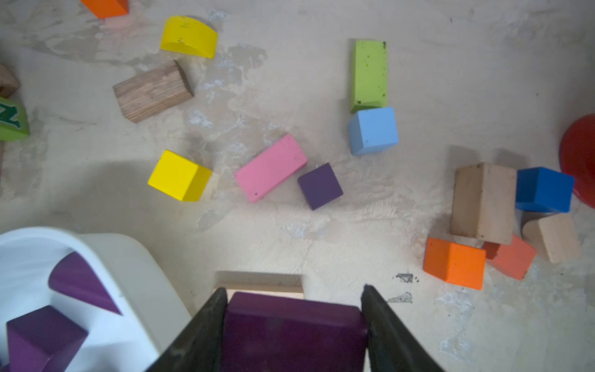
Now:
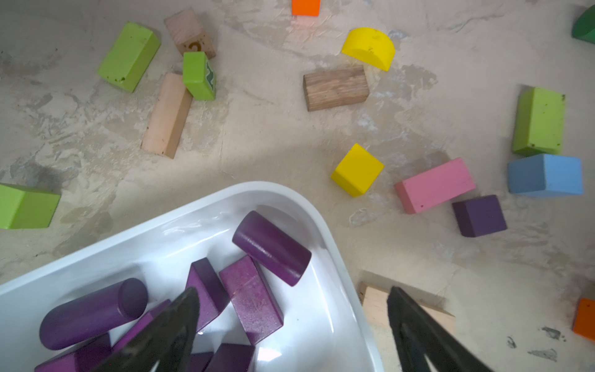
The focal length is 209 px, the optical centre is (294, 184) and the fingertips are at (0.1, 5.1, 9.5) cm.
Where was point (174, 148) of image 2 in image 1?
out of view
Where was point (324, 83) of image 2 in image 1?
[136, 90]
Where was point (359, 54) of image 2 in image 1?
[176, 47]
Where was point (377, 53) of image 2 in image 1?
[189, 42]
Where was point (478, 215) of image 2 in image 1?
[313, 187]
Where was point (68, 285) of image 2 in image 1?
out of view
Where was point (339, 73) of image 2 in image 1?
[151, 75]
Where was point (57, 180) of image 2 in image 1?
out of view
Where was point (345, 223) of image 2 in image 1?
[193, 230]
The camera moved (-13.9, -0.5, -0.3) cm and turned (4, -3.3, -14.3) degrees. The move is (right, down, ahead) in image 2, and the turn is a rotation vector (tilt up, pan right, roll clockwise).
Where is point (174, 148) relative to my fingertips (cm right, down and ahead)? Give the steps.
In image 1: out of view, so can't triangulate
Depth by eye ≈ 20.7 cm
Right of the camera ≈ -11.8 cm
Down from the camera ≈ -3.3 cm
Offset = (right, down, depth) - fingertips = (-11.8, -3.3, 20.7) - (0.1, 5.1, 9.5) = (-11.9, -8.4, 11.2) cm
Would closing now pinch that exact spot? no
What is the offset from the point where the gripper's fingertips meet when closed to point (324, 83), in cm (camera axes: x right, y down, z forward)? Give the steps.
In image 1: (136, 90)
Lens distortion: small
Corrected for the turn = (136, 90) rotated by (-4, 3.3, 14.3) degrees = (183, 78)
Parallax in x = 183 - 324 = -141 px
Pixels from centre = 183 - 294 = -111 px
Depth = (focal length · move right - pixels from centre · move ahead) / parallax = (209 · (-13.9) - (-111) · (-0.3)) / (-141) = (-2905.1 - 33.3) / (-141) = -2938.4 / (-141) = 20.8 cm
Right of the camera ≈ 3.0 cm
Down from the camera ≈ -9.4 cm
Offset = (right, down, depth) - fingertips = (3.0, -9.4, 20.8) - (0.1, 5.1, 9.5) = (2.9, -14.5, 11.3) cm
Would closing now pinch that exact spot? no
